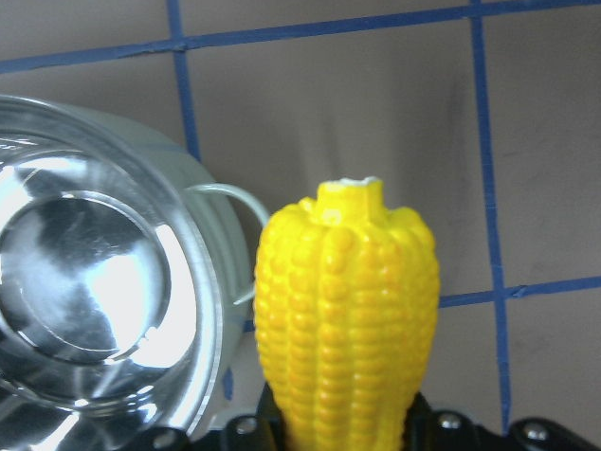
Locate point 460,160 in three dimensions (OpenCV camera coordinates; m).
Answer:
(0.133, -0.054, 0.367)

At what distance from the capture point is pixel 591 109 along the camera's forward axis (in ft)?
1.195

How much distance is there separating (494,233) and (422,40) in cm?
17.1

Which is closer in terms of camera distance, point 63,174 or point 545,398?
point 63,174

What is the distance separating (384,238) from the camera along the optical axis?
10.5cm

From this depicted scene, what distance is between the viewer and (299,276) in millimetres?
104

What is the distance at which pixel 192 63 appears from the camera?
0.354m

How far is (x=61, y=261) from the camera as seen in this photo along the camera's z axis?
0.340 m

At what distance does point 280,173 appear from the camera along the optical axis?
365 mm

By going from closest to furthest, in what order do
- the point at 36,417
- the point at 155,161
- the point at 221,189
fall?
the point at 155,161 → the point at 221,189 → the point at 36,417

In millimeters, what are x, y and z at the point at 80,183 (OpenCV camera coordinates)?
(-163, -31, 325)

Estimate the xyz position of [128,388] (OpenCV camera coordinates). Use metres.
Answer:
(-0.129, 0.123, 0.329)

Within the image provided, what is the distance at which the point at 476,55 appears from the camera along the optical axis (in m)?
0.357

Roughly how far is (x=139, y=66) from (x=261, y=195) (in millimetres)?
141

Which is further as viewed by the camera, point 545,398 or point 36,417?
point 545,398

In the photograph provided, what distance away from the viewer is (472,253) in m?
0.376

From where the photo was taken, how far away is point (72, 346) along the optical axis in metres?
0.343

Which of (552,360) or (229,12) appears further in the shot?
(552,360)

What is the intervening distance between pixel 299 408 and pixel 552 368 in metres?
0.363

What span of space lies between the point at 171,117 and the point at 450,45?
234 mm

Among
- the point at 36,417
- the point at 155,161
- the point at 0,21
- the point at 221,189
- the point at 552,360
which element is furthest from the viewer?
the point at 552,360

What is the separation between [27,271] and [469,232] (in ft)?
1.175

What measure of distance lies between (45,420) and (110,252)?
128 mm
